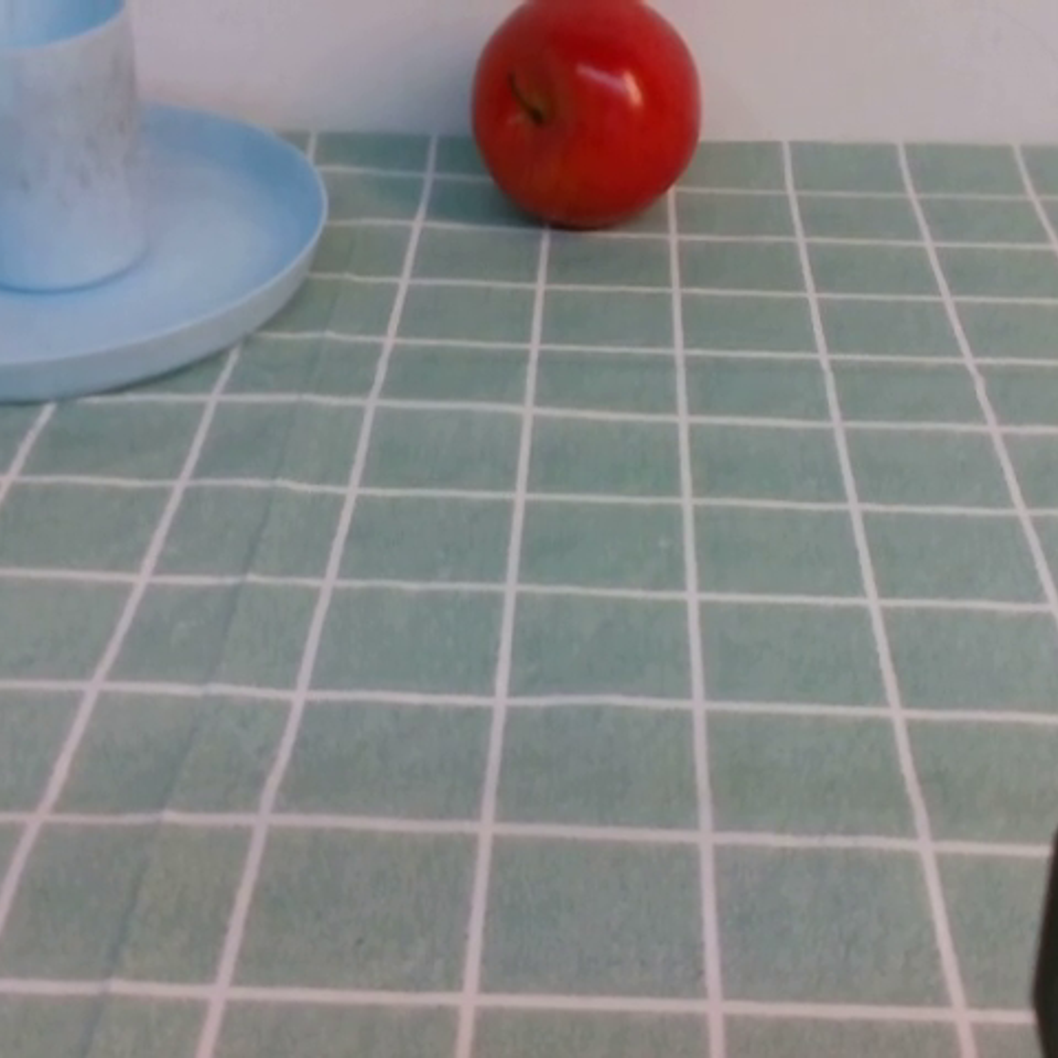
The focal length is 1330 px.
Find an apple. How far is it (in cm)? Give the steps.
Position in the image: (585, 106)
Opposite edges: (472, 114), (699, 114)
Span in the image = 699 - 472 = 227 px
Real span: about 7.6 cm
Distance from the camera = focal length * real span / span in the image = 1330 * 7.6 / 227 = 44.5 cm
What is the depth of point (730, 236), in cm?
46.6
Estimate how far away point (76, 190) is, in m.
0.41
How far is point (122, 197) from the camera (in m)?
0.43
